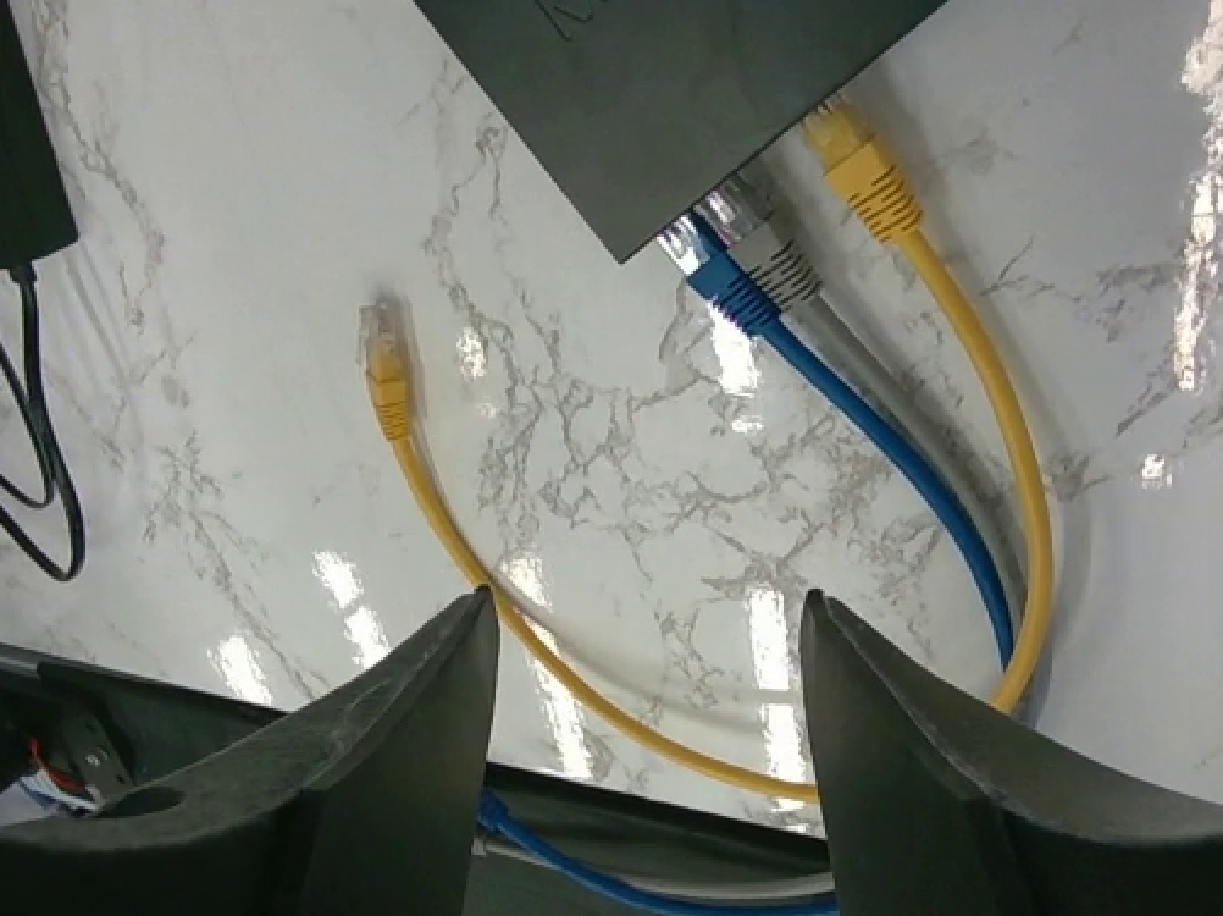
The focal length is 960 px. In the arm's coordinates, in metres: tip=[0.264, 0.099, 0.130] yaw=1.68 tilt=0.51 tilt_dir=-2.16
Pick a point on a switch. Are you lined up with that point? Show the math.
Switch: pixel (711, 20)
Where the gripper would land: (824, 350)
Error right in the image ≈ -0.025 m
Error up in the image ≈ 0.075 m
Image right, in the arm's axes = (cos(yaw), sin(yaw)) = (cos(1.68), sin(1.68)) = (-0.109, 0.994)
Image up, in the arm's axes = (-sin(yaw), cos(yaw)) = (-0.994, -0.109)
Move = error right × image right + error up × image up = -0.025 × (-0.109, 0.994) + 0.075 × (-0.994, -0.109) = (-0.072, -0.033) m
Goal = tip + move = (0.264, 0.099) + (-0.072, -0.033) = (0.192, 0.066) m
Length of the move = √((-0.072)² + (-0.033)²) = 0.079 m
Lined up (within 0.02 m)? 0.079 ≥ 0.02, so no
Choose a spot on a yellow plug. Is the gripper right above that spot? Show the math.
Yellow plug: pixel (862, 162)
Where the gripper would land: (824, 350)
Error right in the image ≈ 0.006 m
Error up in the image ≈ 0.048 m
Image right, in the arm's axes = (cos(yaw), sin(yaw)) = (cos(1.68), sin(1.68)) = (-0.109, 0.994)
Image up, in the arm's axes = (-sin(yaw), cos(yaw)) = (-0.994, -0.109)
Move = error right × image right + error up × image up = 0.006 × (-0.109, 0.994) + 0.048 × (-0.994, -0.109) = (-0.048, 0.001) m
Goal = tip + move = (0.264, 0.099) + (-0.048, 0.001) = (0.216, 0.100) m
Length of the move = √((-0.048)² + 0.001²) = 0.048 m
Lined up (within 0.02 m)? 0.048 ≥ 0.02, so no
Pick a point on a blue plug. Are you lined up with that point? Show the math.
Blue plug: pixel (718, 289)
Where the gripper would land: (824, 350)
Error right in the image ≈ -0.026 m
Error up in the image ≈ 0.015 m
Image right, in the arm's axes = (cos(yaw), sin(yaw)) = (cos(1.68), sin(1.68)) = (-0.109, 0.994)
Image up, in the arm's axes = (-sin(yaw), cos(yaw)) = (-0.994, -0.109)
Move = error right × image right + error up × image up = -0.026 × (-0.109, 0.994) + 0.015 × (-0.994, -0.109) = (-0.012, -0.027) m
Goal = tip + move = (0.264, 0.099) + (-0.012, -0.027) = (0.252, 0.072) m
Length of the move = √((-0.012)² + (-0.027)²) = 0.030 m
Lined up (within 0.02 m)? 0.030 ≥ 0.02, so no
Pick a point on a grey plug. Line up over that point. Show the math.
Grey plug: pixel (772, 265)
Where the gripper would land: (824, 350)
Error right in the image ≈ -0.013 m
Error up in the image ≈ 0.022 m
Image right, in the arm's axes = (cos(yaw), sin(yaw)) = (cos(1.68), sin(1.68)) = (-0.109, 0.994)
Image up, in the arm's axes = (-sin(yaw), cos(yaw)) = (-0.994, -0.109)
Move = error right × image right + error up × image up = -0.013 × (-0.109, 0.994) + 0.022 × (-0.994, -0.109) = (-0.020, -0.015) m
Goal = tip + move = (0.264, 0.099) + (-0.020, -0.015) = (0.244, 0.084) m
Length of the move = √((-0.020)² + (-0.015)²) = 0.025 m
Lined up already (within 0.02 m)? 0.025 ≥ 0.02, so no
